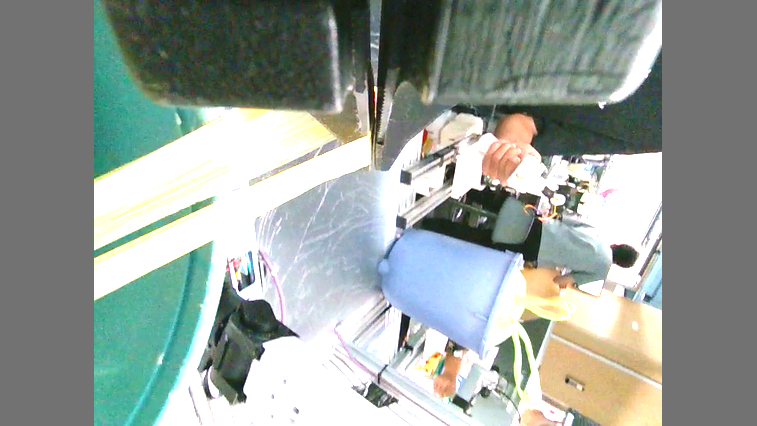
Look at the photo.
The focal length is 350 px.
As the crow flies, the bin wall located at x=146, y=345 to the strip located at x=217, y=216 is 6.0 cm.
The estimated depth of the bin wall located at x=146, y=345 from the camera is 11.2 cm.
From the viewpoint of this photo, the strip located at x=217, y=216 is 9.0 cm away.
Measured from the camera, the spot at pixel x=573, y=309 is 58.3 cm away.
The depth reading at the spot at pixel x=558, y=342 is 327.2 cm.
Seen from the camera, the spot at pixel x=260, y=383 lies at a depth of 33.3 cm.
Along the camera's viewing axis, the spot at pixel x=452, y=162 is 98.5 cm out.
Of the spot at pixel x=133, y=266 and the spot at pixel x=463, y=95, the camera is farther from the spot at pixel x=133, y=266.
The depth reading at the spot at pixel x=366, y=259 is 77.4 cm.
